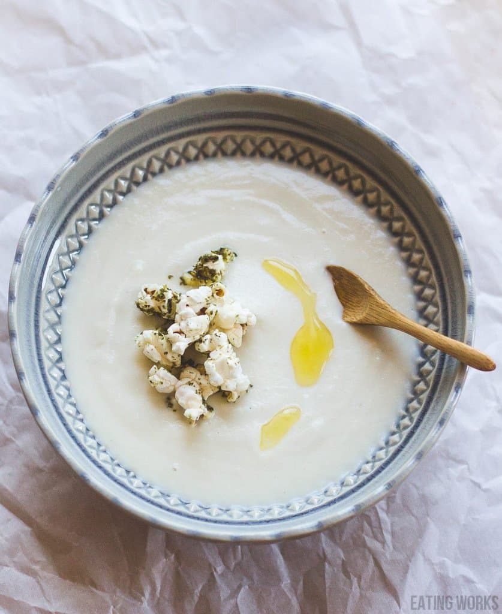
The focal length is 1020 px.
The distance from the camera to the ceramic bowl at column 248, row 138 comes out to 44.7 centimeters.
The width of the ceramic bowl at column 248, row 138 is 18.8 centimeters.
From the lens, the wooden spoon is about 41.9 centimeters away.
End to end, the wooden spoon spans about 8.0 centimeters.
